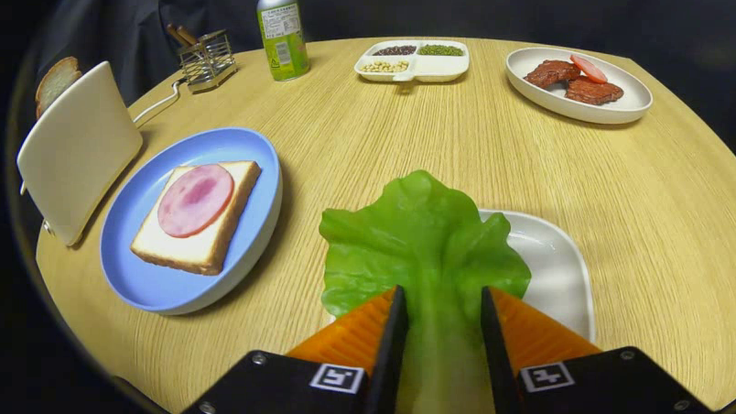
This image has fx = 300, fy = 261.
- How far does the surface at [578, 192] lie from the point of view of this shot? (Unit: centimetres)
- 18.9 centimetres
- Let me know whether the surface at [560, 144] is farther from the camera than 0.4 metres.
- no
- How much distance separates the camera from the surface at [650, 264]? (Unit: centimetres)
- 13.3 centimetres
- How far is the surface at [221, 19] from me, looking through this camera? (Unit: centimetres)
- 69.6 centimetres
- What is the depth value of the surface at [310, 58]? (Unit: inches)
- 19.1 inches
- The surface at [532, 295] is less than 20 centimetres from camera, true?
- yes
